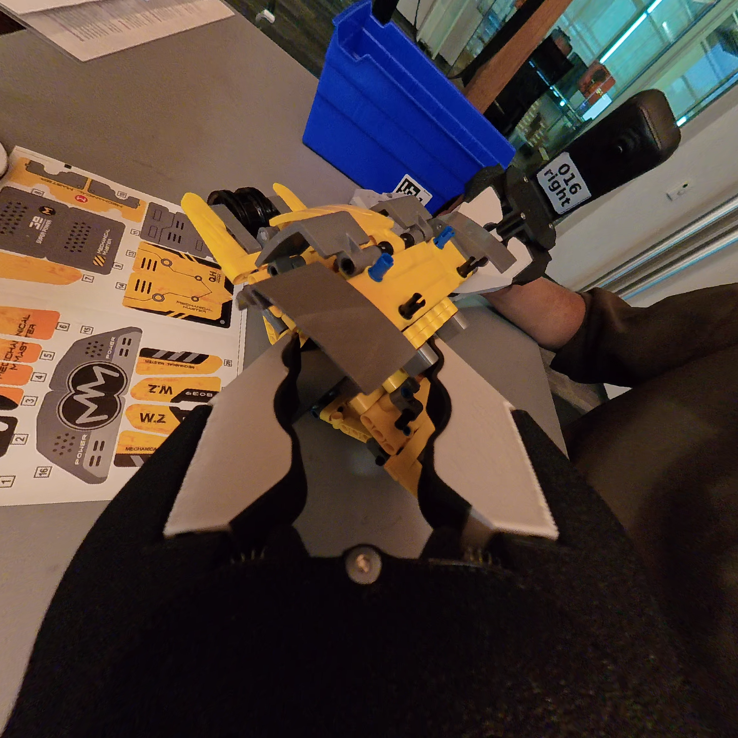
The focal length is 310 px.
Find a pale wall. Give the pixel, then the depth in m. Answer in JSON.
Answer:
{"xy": [639, 235], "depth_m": 2.543}

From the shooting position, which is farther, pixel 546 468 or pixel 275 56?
pixel 275 56

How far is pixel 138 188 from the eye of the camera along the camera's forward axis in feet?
0.676

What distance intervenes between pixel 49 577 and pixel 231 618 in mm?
126

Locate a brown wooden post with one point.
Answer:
[507, 52]

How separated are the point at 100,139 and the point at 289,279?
23.0 cm

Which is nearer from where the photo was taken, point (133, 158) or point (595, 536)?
point (595, 536)

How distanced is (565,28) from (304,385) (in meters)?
5.829

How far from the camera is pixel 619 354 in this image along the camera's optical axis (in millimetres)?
394

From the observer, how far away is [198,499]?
0.066m

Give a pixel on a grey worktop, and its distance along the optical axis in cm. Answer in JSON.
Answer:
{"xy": [152, 103], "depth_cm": 24.6}

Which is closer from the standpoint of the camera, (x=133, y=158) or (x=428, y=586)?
(x=428, y=586)

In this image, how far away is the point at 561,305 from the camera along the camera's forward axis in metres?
0.410

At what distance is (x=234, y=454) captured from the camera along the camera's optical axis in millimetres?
76

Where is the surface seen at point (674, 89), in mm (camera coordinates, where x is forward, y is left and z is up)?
(2903, -2859, 2622)

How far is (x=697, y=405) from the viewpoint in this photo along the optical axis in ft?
0.992

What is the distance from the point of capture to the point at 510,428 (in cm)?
8.4

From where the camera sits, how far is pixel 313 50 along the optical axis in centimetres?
222.8

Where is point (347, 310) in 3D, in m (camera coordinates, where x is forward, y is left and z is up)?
(0.095, 0.007, 0.018)

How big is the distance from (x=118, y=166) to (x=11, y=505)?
0.682ft
